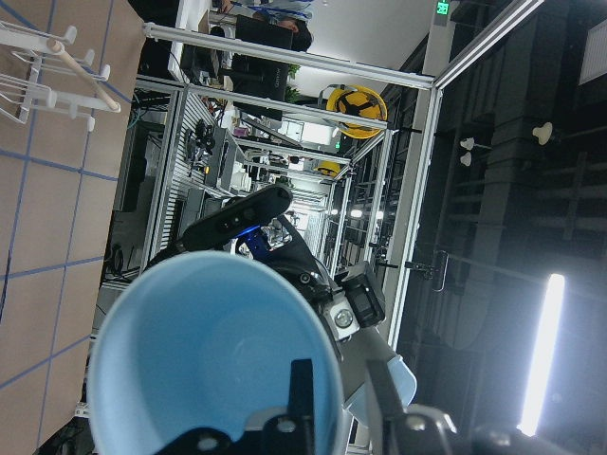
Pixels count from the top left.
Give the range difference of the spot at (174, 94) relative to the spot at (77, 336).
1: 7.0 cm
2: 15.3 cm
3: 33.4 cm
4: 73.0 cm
4
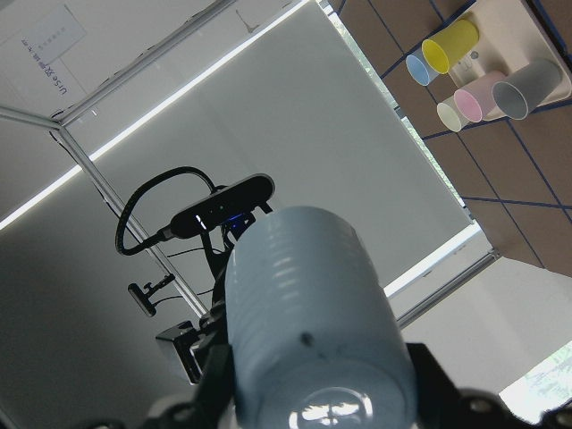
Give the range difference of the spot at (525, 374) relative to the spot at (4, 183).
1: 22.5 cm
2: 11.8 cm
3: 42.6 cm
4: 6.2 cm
3
